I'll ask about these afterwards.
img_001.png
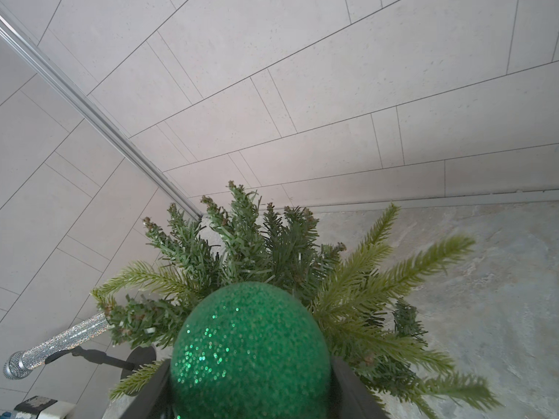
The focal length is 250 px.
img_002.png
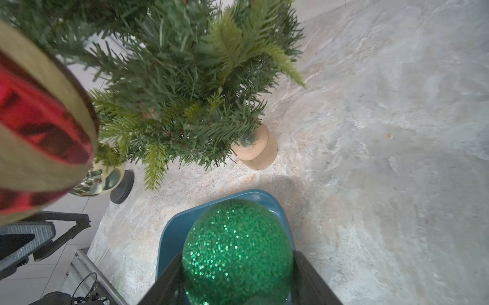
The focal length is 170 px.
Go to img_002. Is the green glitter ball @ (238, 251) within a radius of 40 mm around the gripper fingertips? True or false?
true
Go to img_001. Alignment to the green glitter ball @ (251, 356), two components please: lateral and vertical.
Translate 0 mm left and 26 mm up.
